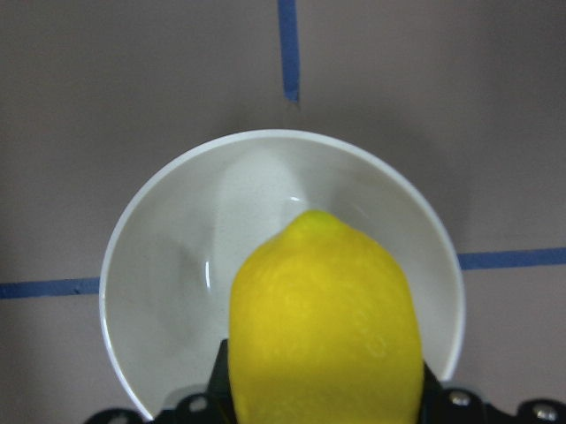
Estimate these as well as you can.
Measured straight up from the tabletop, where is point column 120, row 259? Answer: 54 millimetres
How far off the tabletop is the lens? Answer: 232 millimetres
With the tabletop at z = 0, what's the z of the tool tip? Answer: 81 millimetres
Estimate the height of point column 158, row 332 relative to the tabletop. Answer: 36 millimetres
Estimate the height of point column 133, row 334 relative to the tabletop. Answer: 49 millimetres
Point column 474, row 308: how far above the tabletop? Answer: 0 millimetres
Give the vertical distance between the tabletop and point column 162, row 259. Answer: 27 millimetres
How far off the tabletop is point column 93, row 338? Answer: 0 millimetres
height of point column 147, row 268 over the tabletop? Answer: 36 millimetres
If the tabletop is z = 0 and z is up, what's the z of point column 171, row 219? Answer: 27 millimetres
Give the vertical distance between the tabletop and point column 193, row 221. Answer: 16 millimetres
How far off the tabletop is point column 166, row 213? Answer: 32 millimetres
